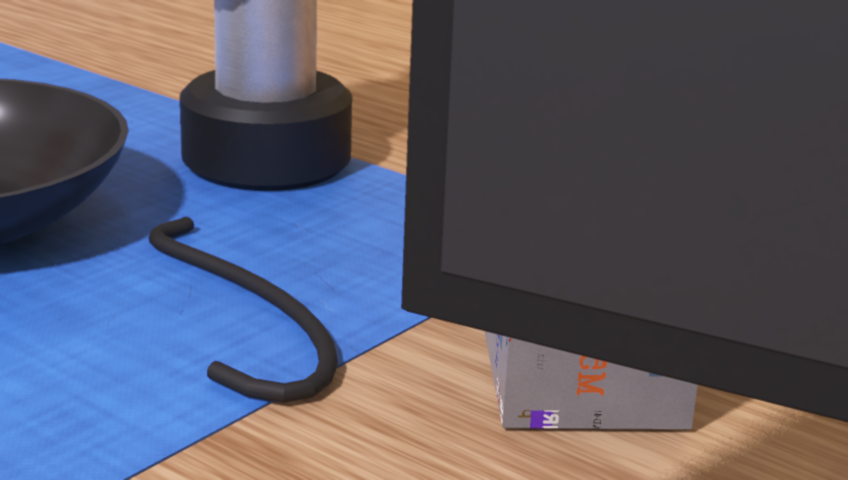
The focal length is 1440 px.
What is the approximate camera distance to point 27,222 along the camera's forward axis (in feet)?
1.672

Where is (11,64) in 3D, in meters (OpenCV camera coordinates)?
(-0.214, -0.091, 0.746)

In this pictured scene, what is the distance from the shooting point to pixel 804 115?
0.250 m

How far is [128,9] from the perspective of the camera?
0.858 m

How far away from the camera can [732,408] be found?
45.1 centimetres

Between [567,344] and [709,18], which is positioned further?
[567,344]

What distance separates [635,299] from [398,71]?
0.501 m

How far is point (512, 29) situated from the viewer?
0.268 meters

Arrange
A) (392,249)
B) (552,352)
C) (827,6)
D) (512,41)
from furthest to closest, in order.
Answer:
(392,249) → (552,352) → (512,41) → (827,6)

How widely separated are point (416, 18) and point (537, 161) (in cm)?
3.6

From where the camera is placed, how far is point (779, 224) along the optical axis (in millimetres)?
259

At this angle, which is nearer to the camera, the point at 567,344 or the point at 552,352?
the point at 567,344

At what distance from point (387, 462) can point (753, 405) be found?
0.121 metres

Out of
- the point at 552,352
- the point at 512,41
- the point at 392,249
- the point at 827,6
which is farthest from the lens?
the point at 392,249

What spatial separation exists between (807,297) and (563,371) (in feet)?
0.551

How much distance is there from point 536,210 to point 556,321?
0.024m

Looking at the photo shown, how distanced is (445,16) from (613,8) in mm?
34

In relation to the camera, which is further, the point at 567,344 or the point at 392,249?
the point at 392,249

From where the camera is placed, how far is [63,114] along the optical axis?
1.959ft

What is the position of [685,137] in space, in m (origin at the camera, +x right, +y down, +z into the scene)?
(0.048, -0.019, 0.261)

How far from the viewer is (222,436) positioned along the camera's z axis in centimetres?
42.4

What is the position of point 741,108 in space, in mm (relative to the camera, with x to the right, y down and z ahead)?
(56, -23, 254)

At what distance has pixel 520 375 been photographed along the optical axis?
0.424 m
